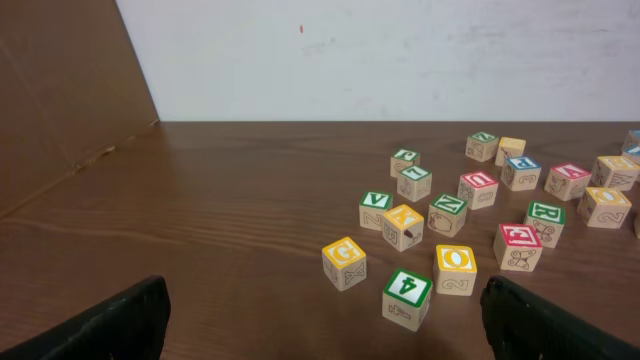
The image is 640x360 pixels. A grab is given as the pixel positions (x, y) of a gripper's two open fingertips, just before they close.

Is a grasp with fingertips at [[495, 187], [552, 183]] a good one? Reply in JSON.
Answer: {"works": false, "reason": "blocked"}

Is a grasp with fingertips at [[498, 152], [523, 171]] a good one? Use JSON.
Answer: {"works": false, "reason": "finger_hits_object"}

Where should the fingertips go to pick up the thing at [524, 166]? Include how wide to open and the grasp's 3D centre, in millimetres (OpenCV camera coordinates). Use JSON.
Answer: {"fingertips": [[494, 169], [522, 193]], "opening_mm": 56, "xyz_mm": [228, 1, 396]}

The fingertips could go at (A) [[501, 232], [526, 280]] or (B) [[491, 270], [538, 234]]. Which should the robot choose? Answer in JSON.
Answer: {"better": "A", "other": "blocked"}

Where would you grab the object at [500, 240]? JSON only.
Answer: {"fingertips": [[484, 251], [545, 255]]}

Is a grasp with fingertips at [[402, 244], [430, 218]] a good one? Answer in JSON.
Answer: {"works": false, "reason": "finger_hits_object"}

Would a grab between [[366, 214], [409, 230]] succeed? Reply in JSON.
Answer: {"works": false, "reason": "too_narrow"}

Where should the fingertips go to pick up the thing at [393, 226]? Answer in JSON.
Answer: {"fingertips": [[358, 208], [425, 245]]}

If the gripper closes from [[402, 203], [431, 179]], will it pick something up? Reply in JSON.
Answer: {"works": true}

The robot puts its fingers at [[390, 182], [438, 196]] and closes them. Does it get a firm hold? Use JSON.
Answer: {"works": true}

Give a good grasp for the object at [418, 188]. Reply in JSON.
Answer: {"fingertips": [[388, 193], [438, 184]]}

